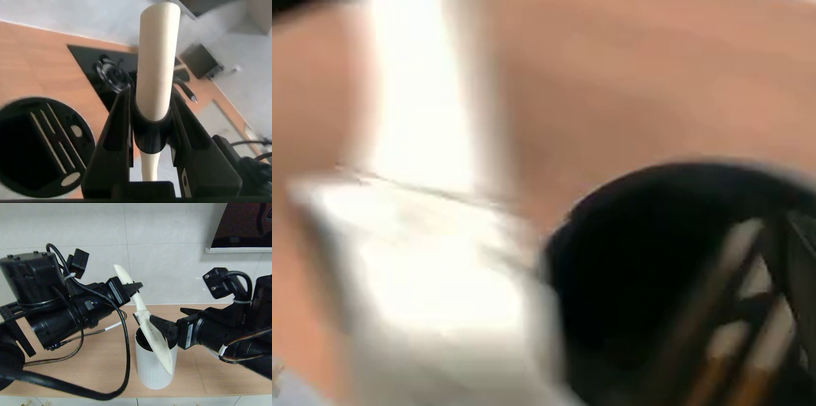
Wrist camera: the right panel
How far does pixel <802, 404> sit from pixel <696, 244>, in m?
approx. 0.080 meters
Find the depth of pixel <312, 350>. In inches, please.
approx. 20.9 inches
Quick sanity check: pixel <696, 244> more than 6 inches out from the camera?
yes
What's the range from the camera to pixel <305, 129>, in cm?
approx. 73.6 centimeters
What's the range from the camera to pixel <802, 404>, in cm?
approx. 24.4 centimeters
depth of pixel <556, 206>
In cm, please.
approx. 59.4 centimeters
